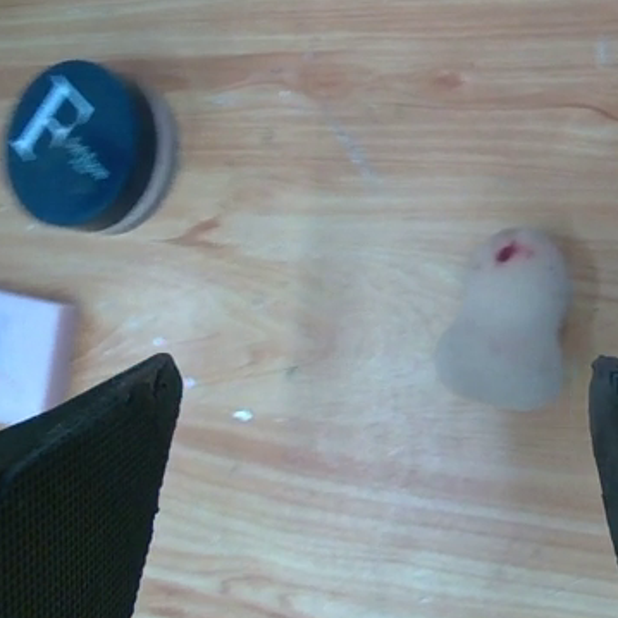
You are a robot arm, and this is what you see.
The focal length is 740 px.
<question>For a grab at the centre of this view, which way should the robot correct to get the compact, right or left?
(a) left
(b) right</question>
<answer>(a) left</answer>
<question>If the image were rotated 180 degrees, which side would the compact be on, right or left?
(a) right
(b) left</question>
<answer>(a) right</answer>
